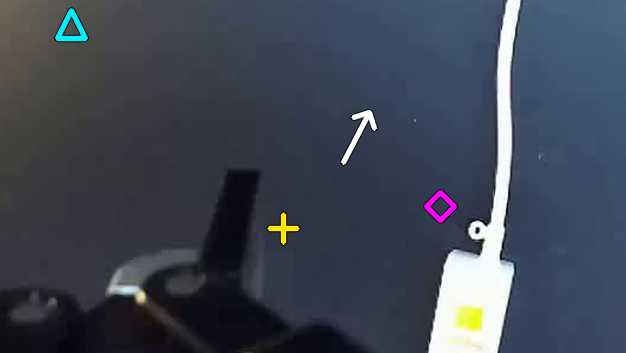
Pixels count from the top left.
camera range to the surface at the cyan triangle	29.4 in
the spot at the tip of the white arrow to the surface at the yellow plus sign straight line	4.8 in
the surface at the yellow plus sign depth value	28.4 in
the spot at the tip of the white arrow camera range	26.9 in
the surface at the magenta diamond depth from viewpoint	26.8 in
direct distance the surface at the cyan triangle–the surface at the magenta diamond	13.9 in
